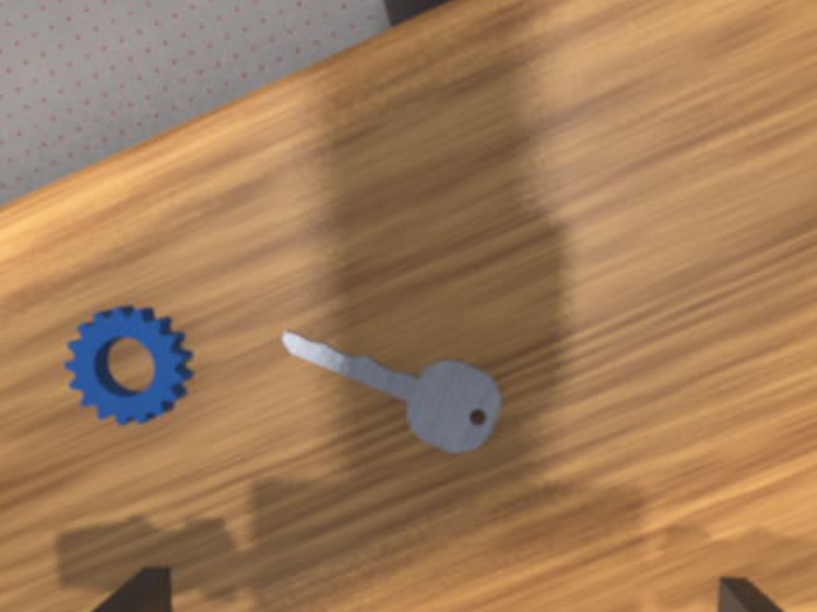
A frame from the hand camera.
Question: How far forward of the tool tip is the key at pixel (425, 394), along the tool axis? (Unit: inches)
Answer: About 1.4 inches.

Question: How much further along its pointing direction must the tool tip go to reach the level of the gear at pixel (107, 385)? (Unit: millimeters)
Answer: About 33 millimeters.

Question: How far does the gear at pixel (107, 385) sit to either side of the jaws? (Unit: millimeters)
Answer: Left 79 millimeters.

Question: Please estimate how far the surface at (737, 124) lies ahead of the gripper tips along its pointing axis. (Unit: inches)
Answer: About 1.5 inches.

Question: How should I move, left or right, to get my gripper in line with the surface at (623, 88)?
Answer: Right.

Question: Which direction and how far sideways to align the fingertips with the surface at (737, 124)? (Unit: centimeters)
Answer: Right 6.6 centimeters.

